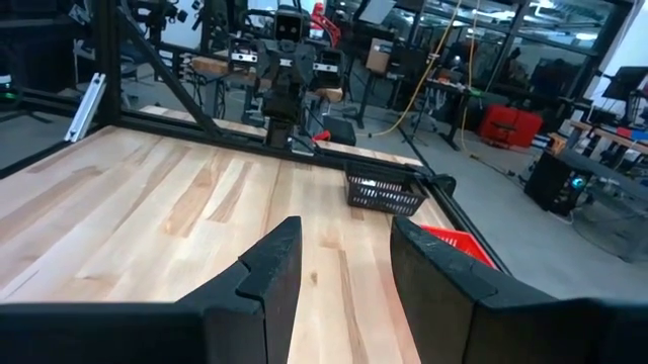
In the left-right direction, the red basket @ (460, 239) is displaced from the claw by 0.19m to the right.
The fingertips would draw even with the red basket after a forward move of 0.34m.
